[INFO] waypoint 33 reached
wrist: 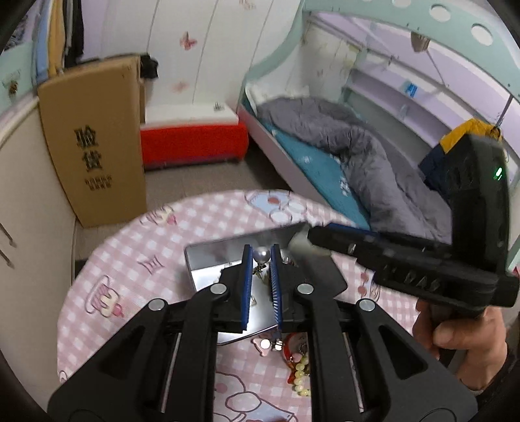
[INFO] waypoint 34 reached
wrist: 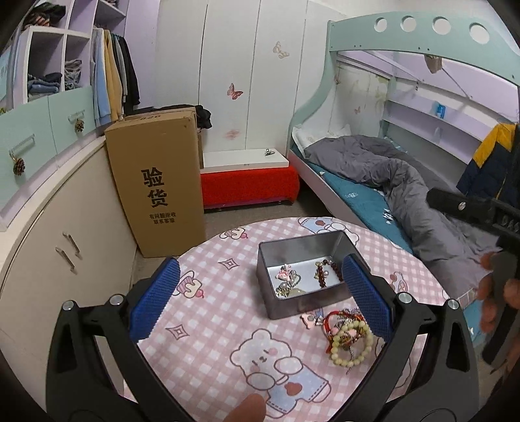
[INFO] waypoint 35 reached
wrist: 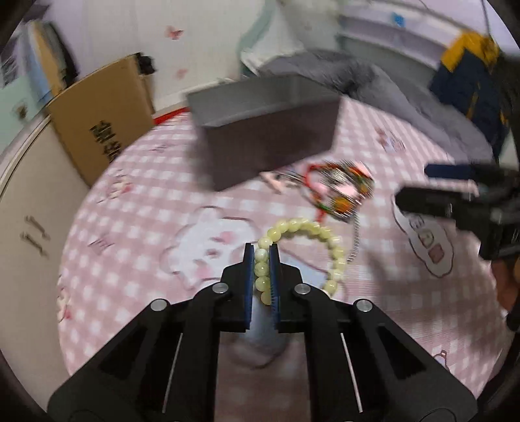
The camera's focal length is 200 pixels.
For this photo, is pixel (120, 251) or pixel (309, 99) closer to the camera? Pixel (120, 251) is closer.
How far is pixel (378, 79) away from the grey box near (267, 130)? I get 101.8 cm.
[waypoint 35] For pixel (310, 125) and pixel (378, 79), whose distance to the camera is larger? Pixel (378, 79) is the more distant one.
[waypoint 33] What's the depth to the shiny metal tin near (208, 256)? Around 17.0 cm.
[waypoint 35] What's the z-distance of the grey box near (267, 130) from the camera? 15.5 cm, roughly.
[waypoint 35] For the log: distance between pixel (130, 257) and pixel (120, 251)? I get 1.4 cm.
